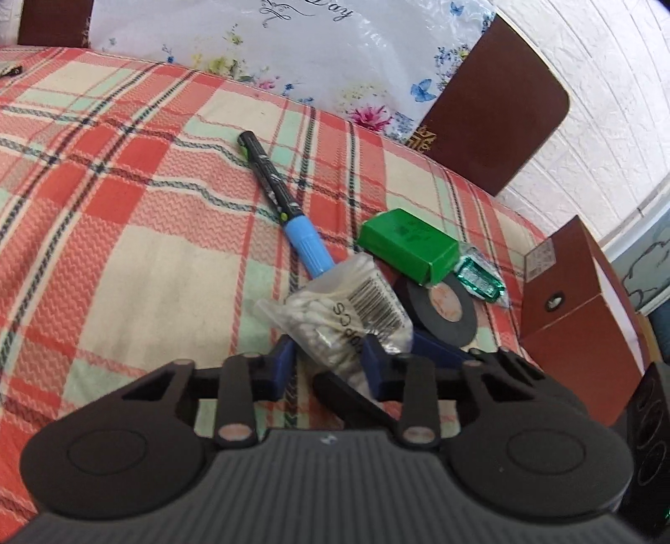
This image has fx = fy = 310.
**Question:** A puck slides from the brown box located at (580, 325) horizontally toward the left border of the image. Will it go over the image's central vertical line?
**Answer:** Yes

**Question:** To slide the brown box located at (580, 325) to the nearest side edge of the photo, which way should it move, left or right?
**Answer:** Right

